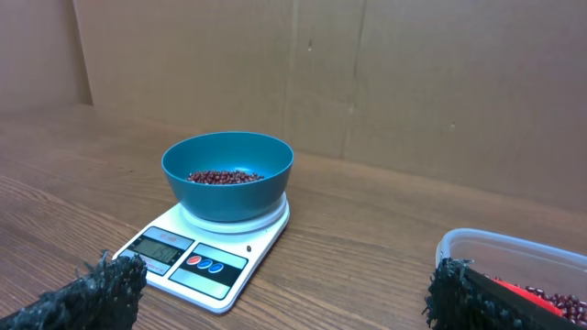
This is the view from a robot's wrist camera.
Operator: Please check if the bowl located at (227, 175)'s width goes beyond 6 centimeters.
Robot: yes
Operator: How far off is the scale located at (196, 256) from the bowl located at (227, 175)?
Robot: 13.4 centimeters
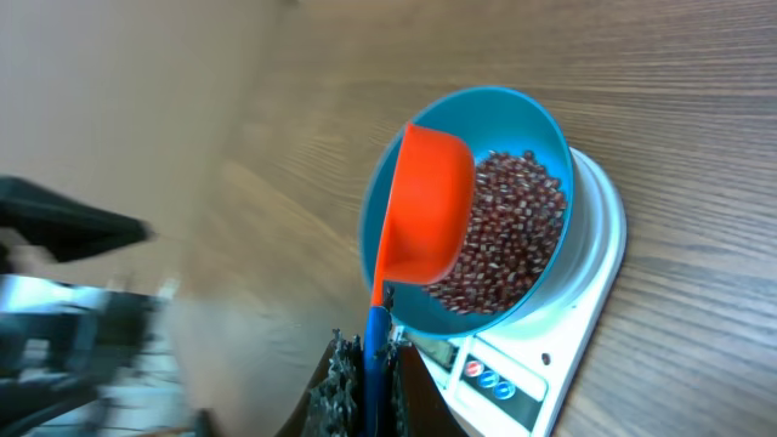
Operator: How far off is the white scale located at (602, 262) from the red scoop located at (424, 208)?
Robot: 17.9 centimeters
